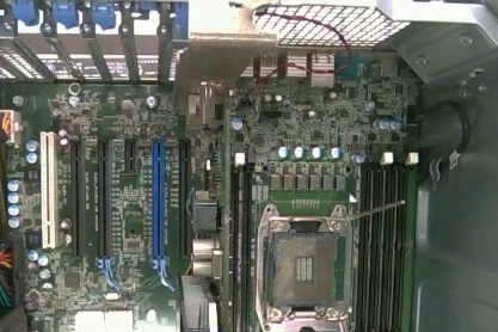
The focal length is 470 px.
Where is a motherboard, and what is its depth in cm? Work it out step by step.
Position in the image: (296, 189)
Endpoints: (24, 238), (411, 238)
Size in the image = 411 - 24 = 387 px
Physical size ≈ 30.5 cm
Depth = focal length * physical size / size in the image = 470 * 30.5 / 387 = 37.0 cm
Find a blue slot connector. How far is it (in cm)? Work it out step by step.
Position in the image: (159, 142)
Endpoints: (155, 139), (163, 283)
Size in the image = sqrt((163 - 155)^2 + (283 - 139)^2) = 144 px
Physical size ≈ 11.1 cm
Depth = focal length * physical size / size in the image = 470 * 11.1 / 144 = 36.2 cm
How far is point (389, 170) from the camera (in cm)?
36.3
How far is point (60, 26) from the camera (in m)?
0.24
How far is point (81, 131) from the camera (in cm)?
35.6
